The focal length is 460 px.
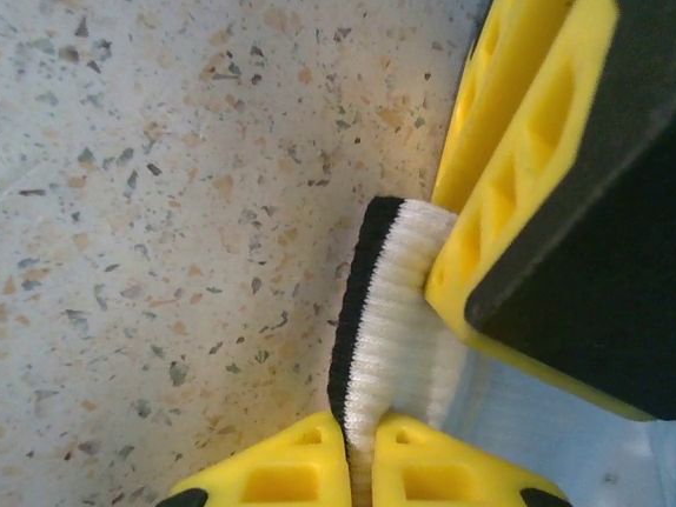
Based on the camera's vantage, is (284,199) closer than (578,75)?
No

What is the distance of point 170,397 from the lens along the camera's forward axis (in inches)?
3.21

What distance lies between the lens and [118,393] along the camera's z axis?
7.8 centimetres

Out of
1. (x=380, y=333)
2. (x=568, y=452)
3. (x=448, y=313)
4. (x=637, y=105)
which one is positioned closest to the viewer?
(x=637, y=105)

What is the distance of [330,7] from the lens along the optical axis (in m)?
0.089

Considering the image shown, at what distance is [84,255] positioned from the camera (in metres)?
0.074

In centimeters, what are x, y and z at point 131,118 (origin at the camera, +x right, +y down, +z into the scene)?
(-3.3, -2.2, 7.5)

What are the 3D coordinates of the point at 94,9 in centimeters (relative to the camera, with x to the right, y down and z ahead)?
(-3.7, -3.7, 7.2)

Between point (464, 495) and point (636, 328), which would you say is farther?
point (464, 495)

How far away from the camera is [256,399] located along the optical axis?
89 millimetres

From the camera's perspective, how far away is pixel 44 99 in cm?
7.0

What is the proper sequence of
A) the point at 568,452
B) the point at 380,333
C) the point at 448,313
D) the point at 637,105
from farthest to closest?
1. the point at 568,452
2. the point at 380,333
3. the point at 448,313
4. the point at 637,105

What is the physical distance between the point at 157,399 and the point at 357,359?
3.6 centimetres

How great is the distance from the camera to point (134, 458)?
8.0cm

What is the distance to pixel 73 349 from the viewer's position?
0.074 meters

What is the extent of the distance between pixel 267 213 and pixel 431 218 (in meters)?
0.030

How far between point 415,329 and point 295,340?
0.024 m

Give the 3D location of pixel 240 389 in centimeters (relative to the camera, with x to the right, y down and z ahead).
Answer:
(-1.8, 2.6, 8.7)

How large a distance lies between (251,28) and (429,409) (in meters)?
0.079

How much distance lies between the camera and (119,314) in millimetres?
77

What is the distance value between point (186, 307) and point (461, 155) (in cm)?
5.7

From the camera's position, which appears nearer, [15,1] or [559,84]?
[559,84]
